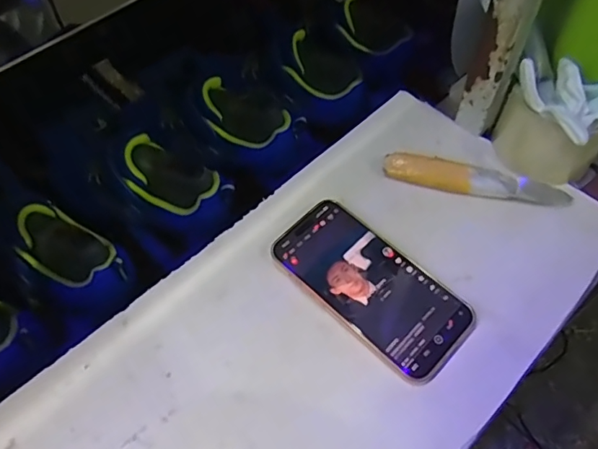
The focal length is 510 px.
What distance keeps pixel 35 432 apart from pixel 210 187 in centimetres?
24.2

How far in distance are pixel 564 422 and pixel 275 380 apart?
100.2cm

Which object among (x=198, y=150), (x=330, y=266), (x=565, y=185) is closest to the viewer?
(x=330, y=266)

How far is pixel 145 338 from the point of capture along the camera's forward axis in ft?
1.33

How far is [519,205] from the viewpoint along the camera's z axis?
0.45 meters

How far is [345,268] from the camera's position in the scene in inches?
16.47

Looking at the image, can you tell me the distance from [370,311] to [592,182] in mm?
262

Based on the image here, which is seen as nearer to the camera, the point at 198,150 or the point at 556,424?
the point at 198,150

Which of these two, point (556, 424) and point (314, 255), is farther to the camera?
point (556, 424)

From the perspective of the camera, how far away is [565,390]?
115.0 centimetres

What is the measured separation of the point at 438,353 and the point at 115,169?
1.095 feet

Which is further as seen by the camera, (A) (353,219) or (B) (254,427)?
(A) (353,219)

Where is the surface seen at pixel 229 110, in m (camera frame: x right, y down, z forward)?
(-0.072, -0.117, 0.524)

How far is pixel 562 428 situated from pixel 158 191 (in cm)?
106.6

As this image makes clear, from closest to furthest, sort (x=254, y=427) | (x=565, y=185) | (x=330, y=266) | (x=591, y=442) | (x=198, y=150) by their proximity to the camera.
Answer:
(x=254, y=427) < (x=330, y=266) < (x=565, y=185) < (x=198, y=150) < (x=591, y=442)

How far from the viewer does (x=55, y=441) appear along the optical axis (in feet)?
1.22

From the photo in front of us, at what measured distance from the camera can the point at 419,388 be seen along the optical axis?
0.38 metres

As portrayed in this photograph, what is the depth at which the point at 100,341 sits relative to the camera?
409 mm

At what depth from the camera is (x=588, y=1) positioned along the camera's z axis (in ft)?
1.44

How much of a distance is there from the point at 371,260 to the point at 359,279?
2.0 centimetres

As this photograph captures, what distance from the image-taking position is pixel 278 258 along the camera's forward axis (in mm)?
425

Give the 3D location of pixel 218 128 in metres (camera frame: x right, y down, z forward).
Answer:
(-0.084, -0.099, 0.527)

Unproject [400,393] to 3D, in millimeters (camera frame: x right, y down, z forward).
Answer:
(76, 126, 375)
